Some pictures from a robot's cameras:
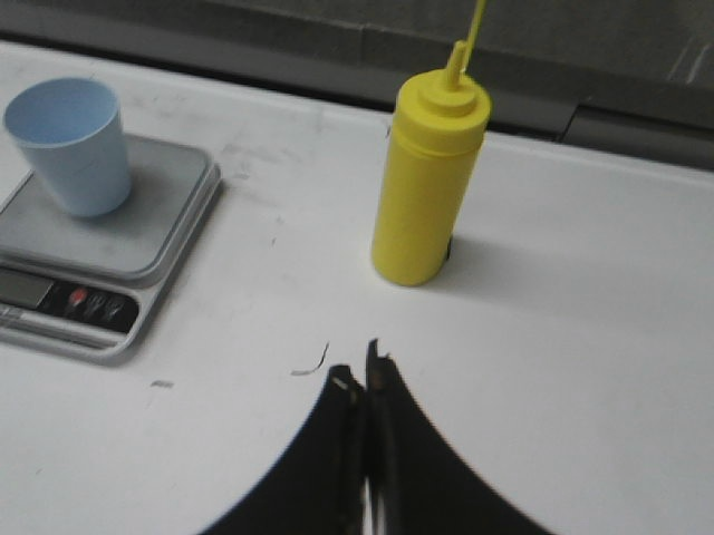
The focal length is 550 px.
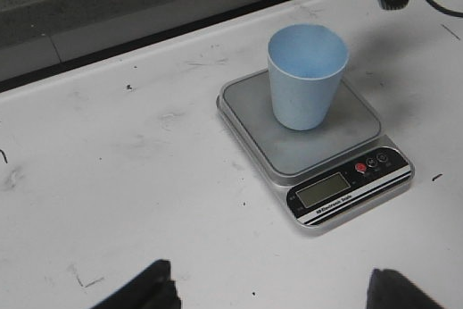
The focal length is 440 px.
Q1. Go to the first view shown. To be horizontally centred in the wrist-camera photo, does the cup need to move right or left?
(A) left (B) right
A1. B

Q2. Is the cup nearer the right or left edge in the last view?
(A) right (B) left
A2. A

